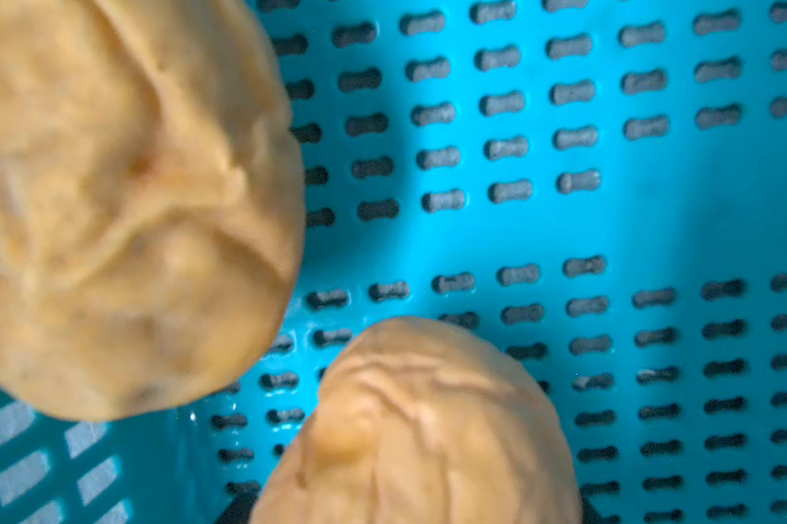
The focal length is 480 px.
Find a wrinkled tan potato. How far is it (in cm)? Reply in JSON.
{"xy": [416, 522], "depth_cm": 6.5}
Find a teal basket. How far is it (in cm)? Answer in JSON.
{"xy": [706, 75], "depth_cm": 10.7}
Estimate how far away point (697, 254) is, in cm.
11.2
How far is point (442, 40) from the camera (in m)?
0.107
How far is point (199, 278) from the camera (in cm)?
6.7
